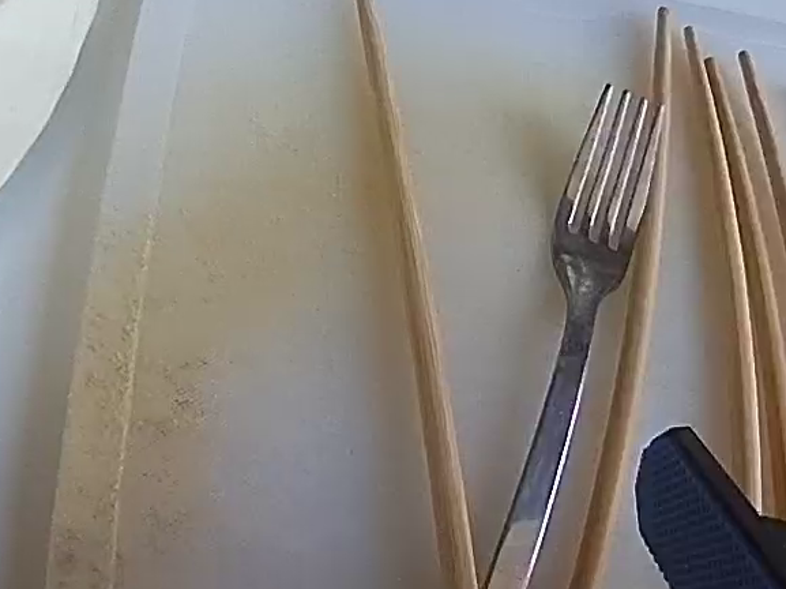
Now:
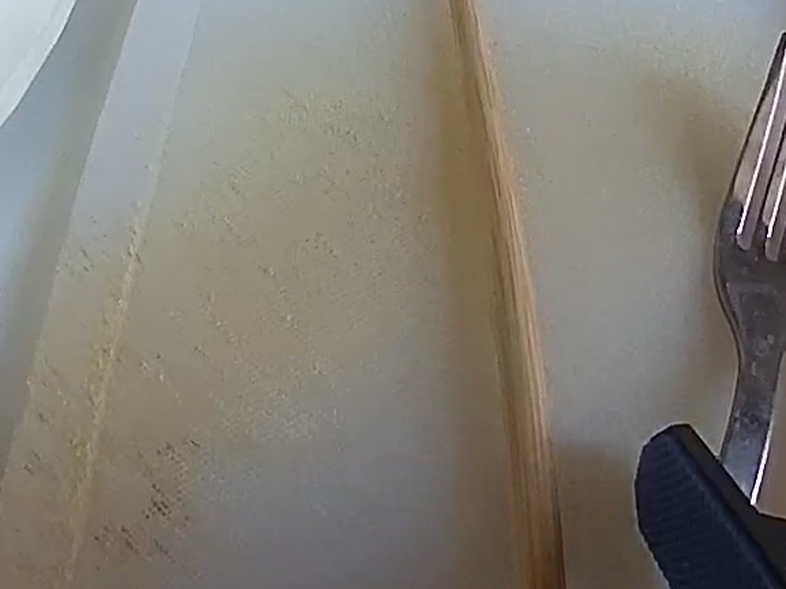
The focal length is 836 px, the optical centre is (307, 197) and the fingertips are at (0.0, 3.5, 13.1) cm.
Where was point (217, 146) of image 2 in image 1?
[203, 157]
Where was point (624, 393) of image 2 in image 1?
[489, 327]
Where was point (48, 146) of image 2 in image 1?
[68, 152]
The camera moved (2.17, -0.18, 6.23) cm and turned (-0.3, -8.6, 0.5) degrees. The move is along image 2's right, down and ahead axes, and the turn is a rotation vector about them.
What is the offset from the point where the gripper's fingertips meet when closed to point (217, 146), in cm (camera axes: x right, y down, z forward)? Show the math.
Match in image 1: (203, 157)
Lens distortion: small
With the camera's turn undone = (203, 157) rotated by (0.3, 8.6, -0.5) degrees = (329, 153)
Shift in x = 329 − 217 = 112 px
Pixels from centre = 329 − 307 = 22 px
Depth = (focal length × move right − pixels from centre × move ahead) ÷ shift = (836 × 2.17 − 22 × 6.23) ÷ 112 = (1814.12 − 137.06) ÷ 112 = 1677.06 ÷ 112 = 15.0 cm
Right of the camera = (x − centre x) × depth ÷ focal length = (217 − 307) × 15.0 ÷ 836 = -1.6 cm
Down from the camera = (y − centre y) × depth ÷ focal length = (146 − 197) × 15.0 ÷ 836 = -0.9 cm
From the fingertips = (right, down, depth) − fingertips = (-1.6, -0.9, 15.0) − (0.0, 3.5, 13.1) = (-1.6, -4.4, 1.9) cm
Is that point where the fingertips would close? no
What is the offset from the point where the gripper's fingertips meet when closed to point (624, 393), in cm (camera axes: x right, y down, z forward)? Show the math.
Match in image 1: (489, 327)
Lens distortion: too large to triangulate
Depth ≈ 12.2 cm
Right of the camera ≈ 5.0 cm
Down from the camera ≈ 3.1 cm
From the fingertips = (right, down, depth) − fingertips = (5.0, 3.1, 12.2) − (0.0, 3.5, 13.1) = (5.0, -0.4, -0.9) cm
Is that point where the fingertips would close? maybe
